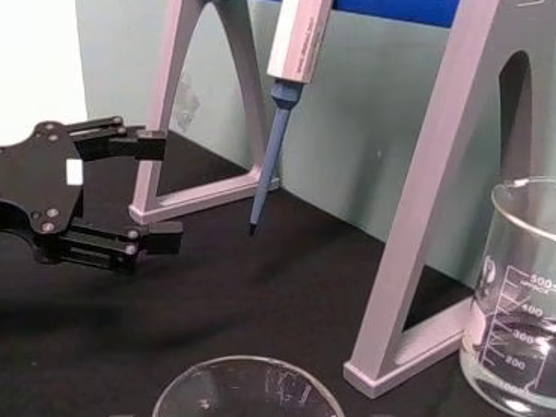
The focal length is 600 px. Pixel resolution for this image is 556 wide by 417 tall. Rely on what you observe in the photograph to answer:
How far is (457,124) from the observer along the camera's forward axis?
1.011ft

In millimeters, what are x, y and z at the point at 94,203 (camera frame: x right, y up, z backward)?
(-184, 5, -581)

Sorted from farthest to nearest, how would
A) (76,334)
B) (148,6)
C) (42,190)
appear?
(148,6)
(76,334)
(42,190)

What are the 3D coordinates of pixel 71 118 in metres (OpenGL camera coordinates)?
(-0.371, 0.162, -1.048)

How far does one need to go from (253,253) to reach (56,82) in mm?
671

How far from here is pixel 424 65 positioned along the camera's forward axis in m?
0.47

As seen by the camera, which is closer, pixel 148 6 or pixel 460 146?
pixel 460 146

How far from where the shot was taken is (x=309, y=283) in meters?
0.47

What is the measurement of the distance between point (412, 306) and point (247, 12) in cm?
28.9

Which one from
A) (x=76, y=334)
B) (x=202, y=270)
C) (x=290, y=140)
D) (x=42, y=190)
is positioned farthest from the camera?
(x=290, y=140)

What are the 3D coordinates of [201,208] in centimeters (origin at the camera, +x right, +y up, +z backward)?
(-7.6, 0.0, -58.0)

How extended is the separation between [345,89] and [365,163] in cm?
6.8

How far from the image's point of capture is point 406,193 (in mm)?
331

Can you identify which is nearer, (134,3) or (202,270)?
(202,270)

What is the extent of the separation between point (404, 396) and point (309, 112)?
0.31 meters

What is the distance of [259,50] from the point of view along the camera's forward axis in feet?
1.98

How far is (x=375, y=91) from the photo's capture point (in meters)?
0.51

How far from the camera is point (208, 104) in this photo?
2.389 feet

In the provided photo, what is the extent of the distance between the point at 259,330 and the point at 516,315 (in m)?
0.16

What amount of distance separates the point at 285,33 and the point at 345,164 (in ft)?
0.70

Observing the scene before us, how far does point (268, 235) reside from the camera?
1.766ft

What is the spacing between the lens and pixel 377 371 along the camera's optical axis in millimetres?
348

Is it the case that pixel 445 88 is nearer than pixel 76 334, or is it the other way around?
pixel 445 88
